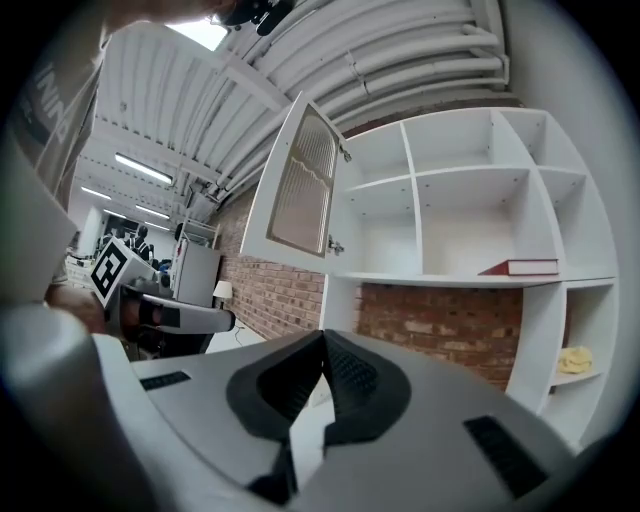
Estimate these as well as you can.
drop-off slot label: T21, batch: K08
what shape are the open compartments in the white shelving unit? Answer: roughly rectangular boxes
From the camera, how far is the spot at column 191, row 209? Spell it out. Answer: three hundred eight centimetres
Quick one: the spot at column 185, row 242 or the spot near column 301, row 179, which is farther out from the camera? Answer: the spot at column 185, row 242
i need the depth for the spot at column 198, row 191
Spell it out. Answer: two hundred forty-three centimetres
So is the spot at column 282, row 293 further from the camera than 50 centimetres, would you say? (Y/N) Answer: Y
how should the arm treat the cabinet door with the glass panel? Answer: gently, don't knock the glass
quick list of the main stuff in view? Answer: gripper, white shelves, glass-panelled door, red book-like item, yellow cloth-like item, brick wall, lamp, ceiling pipes
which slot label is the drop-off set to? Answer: T21
